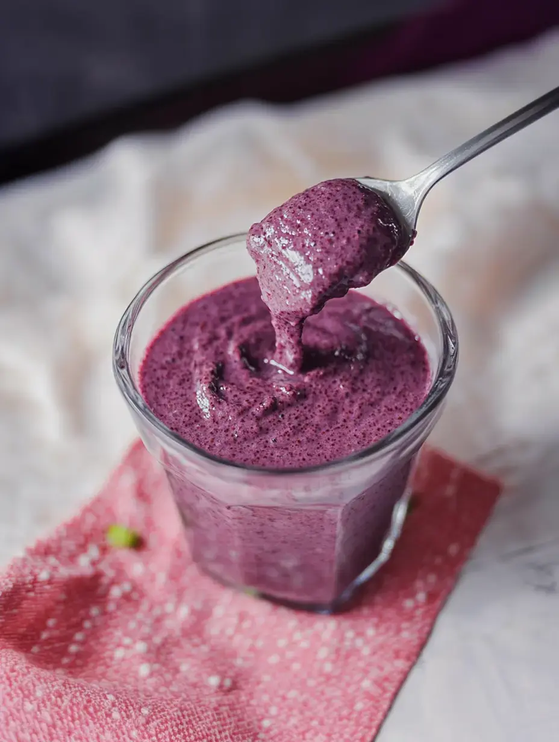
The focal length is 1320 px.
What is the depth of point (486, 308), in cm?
41.6
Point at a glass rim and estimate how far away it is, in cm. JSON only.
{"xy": [226, 464], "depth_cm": 29.6}
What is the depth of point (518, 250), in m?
0.42
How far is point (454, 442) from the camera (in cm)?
38.3
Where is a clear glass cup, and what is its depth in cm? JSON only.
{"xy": [285, 505], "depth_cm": 30.7}
